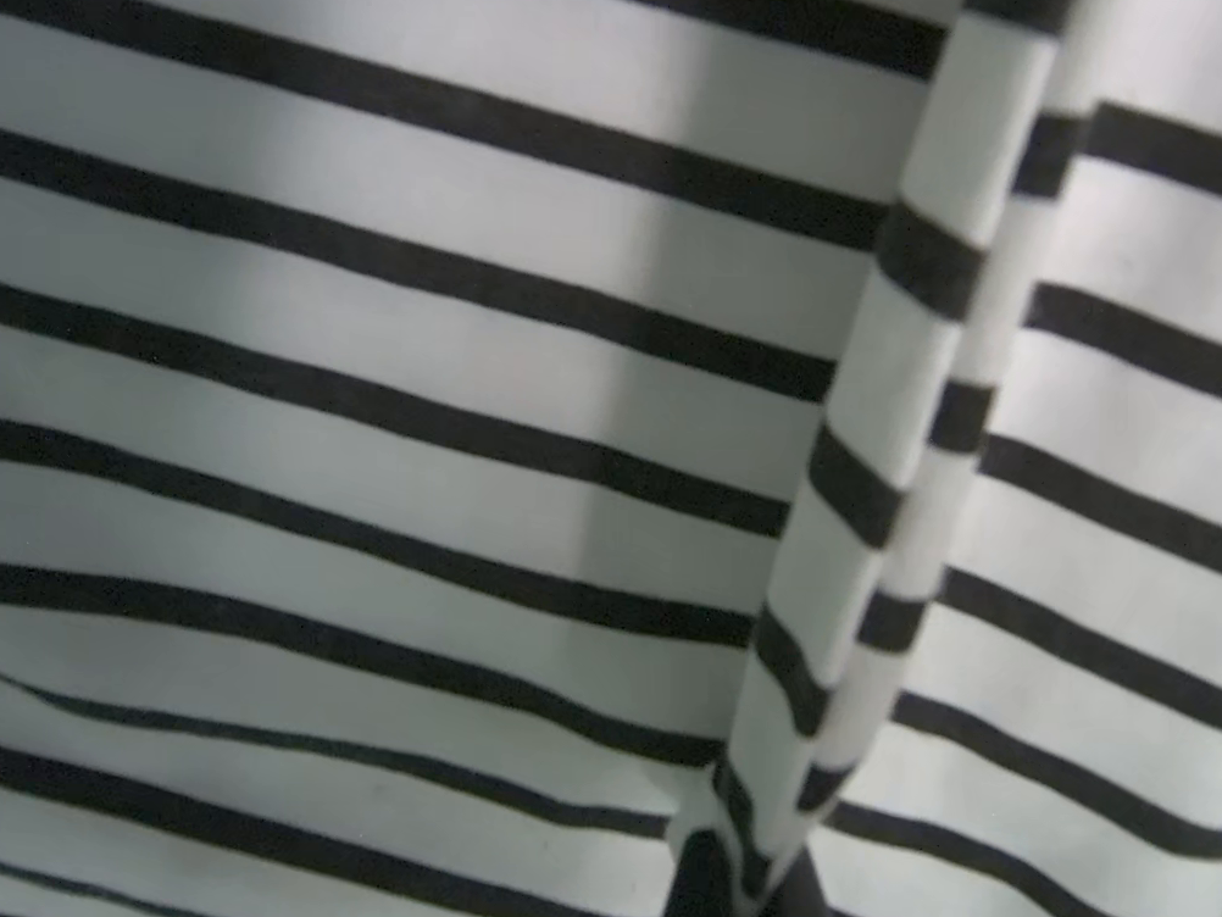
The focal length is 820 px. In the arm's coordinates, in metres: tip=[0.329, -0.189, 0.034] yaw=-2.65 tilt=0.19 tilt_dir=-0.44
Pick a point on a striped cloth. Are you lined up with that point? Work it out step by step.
Striped cloth: at (467, 206)
Spot straight below the gripper: (743, 735)
Gap right in the picture ≈ -0.029 m
Gap up in the picture ≈ 0.069 m
Picture right, in the arm's axes = (cos(yaw), sin(yaw)) = (cos(-2.65), sin(-2.65)) = (-0.882, -0.472)
Picture up, in the arm's axes = (-sin(yaw), cos(yaw)) = (0.472, -0.882)
Move = gap right * picture right + gap up * picture up = -0.029 * (-0.882, -0.472) + 0.069 * (0.472, -0.882) = (0.058, -0.047) m
New position = tip + move = (0.329, -0.189) + (0.058, -0.047) = (0.387, -0.236) m
Distance to move = sqrt(0.058^2 + (-0.047)^2) = 0.075 m
Lined up (within 0.02 m)? 0.075 >= 0.02, so no
